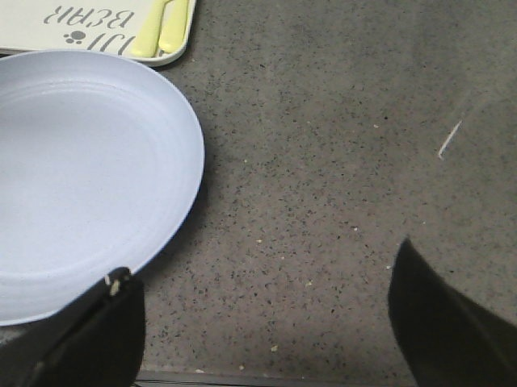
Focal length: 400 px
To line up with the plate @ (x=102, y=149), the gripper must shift left.
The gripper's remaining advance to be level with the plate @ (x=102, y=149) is 8 in.
